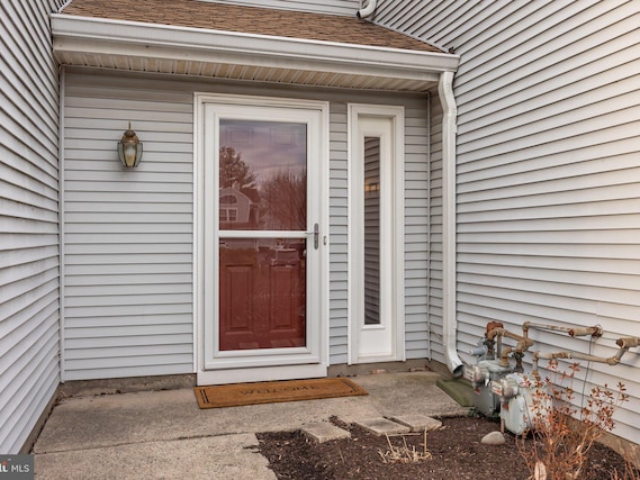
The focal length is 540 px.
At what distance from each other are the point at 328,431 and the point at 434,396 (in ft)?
3.41

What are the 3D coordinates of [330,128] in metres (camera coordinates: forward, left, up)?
(4.18, -0.08, 0.87)

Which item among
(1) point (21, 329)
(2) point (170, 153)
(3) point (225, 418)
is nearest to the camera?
(1) point (21, 329)

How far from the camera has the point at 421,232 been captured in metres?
4.42

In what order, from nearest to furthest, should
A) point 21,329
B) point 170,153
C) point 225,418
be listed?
1. point 21,329
2. point 225,418
3. point 170,153

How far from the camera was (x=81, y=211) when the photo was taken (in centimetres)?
370

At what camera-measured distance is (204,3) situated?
459 cm

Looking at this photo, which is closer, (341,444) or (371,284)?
(341,444)

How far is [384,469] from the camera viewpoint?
252 cm

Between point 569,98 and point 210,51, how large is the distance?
2192 millimetres

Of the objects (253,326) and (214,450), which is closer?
(214,450)

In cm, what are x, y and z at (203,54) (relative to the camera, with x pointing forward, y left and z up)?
(350, 76, 121)

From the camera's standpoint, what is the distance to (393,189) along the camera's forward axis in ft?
14.4

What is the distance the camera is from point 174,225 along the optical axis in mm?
3885

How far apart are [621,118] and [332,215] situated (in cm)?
212

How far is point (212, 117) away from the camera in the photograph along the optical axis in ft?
12.9

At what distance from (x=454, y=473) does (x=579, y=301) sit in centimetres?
114

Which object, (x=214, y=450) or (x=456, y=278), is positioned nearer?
(x=214, y=450)

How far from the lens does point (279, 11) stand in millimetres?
4767

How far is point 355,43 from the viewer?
387 centimetres

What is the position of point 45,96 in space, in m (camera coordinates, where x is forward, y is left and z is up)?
(3.14, 1.61, 0.85)

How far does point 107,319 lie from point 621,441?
10.5 feet

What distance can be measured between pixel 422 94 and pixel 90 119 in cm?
256
